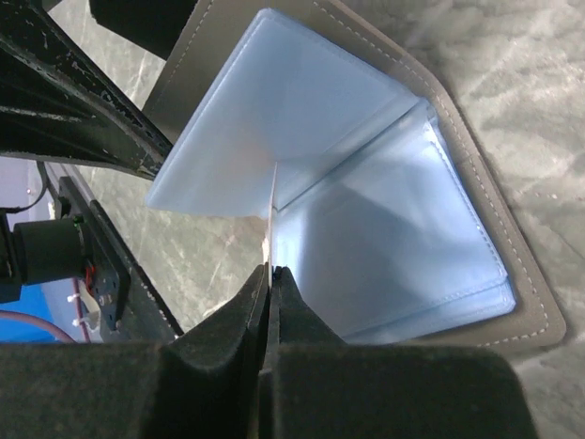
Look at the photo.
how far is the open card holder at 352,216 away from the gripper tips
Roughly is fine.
4 centimetres

